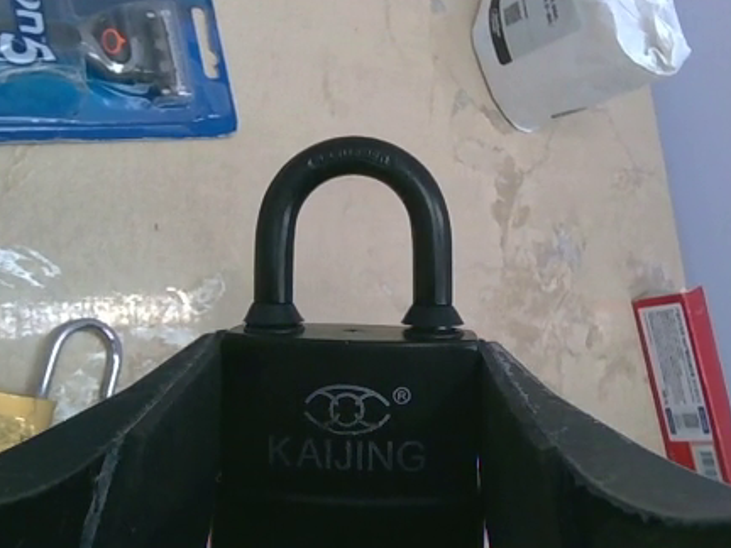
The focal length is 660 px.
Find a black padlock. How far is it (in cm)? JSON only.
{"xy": [349, 443], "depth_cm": 12.5}
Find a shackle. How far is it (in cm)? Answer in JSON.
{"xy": [330, 159], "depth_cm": 13.7}
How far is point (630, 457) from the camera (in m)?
0.084
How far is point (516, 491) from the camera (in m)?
0.101
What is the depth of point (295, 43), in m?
0.369
